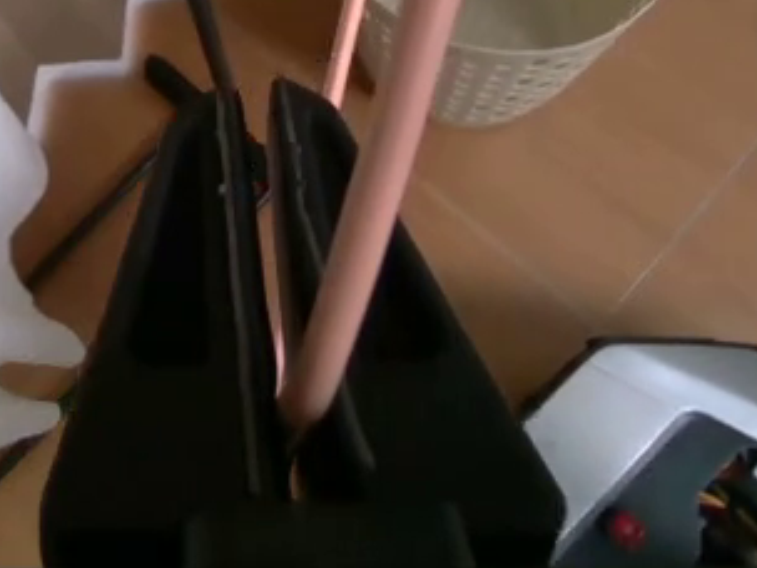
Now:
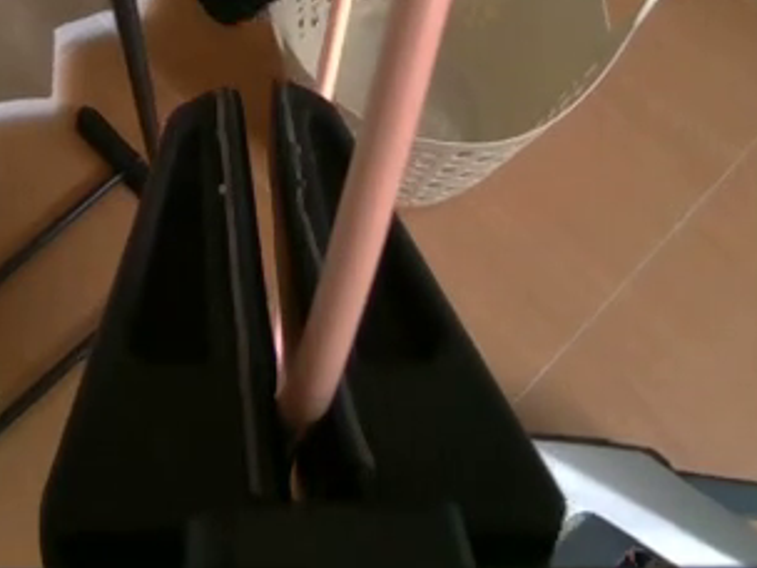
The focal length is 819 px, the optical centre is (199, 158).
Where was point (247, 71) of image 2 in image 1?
[317, 7]
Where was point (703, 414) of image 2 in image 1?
out of view
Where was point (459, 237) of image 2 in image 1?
[542, 151]
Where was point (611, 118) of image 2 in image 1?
[696, 13]
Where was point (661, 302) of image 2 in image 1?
out of view
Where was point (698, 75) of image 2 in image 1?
out of view
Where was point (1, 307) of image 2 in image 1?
[89, 258]
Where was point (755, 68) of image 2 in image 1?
out of view
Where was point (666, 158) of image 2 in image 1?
out of view
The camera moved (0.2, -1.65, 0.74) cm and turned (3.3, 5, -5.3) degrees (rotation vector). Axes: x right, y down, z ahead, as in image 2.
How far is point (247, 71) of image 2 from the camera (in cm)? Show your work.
Match in image 1: (317, 7)
Lens distortion: small
Without the rotation = (317, 7) rotated by (-3.3, -5, 5.3) degrees = (255, 64)
Shift in x = 255 - 247 = 8 px, too small to triangulate
Depth by eye ~ 127.1 cm
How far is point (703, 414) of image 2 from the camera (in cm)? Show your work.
Match in image 1: out of view, so can't triangulate
Depth by eye ~ 104.5 cm
